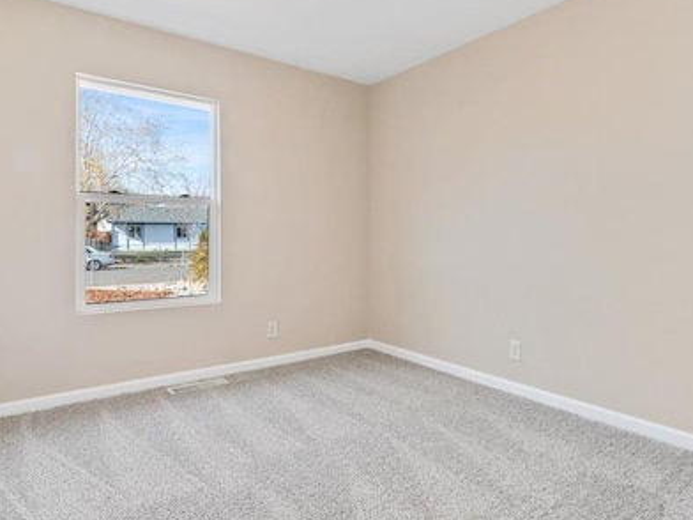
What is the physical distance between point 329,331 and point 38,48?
292cm

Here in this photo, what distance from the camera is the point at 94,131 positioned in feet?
10.2

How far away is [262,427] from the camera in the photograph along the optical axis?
2.68 meters

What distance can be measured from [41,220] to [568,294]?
10.7 ft

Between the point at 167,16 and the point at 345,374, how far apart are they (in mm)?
2814

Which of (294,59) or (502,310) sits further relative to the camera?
(294,59)

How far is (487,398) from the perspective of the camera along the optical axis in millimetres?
3052

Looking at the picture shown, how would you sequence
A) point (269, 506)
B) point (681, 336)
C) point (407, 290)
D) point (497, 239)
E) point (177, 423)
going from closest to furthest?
point (269, 506) < point (681, 336) < point (177, 423) < point (497, 239) < point (407, 290)

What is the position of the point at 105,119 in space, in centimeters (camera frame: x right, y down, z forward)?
(-161, -95, 316)

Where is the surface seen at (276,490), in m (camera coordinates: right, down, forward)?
(-0.29, 0.98, 2.01)

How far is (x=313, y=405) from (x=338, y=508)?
112 cm

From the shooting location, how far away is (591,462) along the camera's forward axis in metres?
2.19

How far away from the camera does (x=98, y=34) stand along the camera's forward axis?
3.07 metres

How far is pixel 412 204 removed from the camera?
3.96 meters

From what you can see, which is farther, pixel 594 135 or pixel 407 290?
pixel 407 290

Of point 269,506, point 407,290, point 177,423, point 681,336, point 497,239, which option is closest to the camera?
point 269,506

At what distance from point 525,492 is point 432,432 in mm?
678

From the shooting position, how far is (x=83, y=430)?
8.69ft

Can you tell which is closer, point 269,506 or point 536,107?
point 269,506

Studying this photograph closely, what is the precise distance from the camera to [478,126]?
3351mm

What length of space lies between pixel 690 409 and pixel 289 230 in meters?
2.96

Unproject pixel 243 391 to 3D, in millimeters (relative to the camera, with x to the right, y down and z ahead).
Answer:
(-707, 910, 3263)

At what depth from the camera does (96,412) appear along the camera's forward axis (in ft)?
9.49
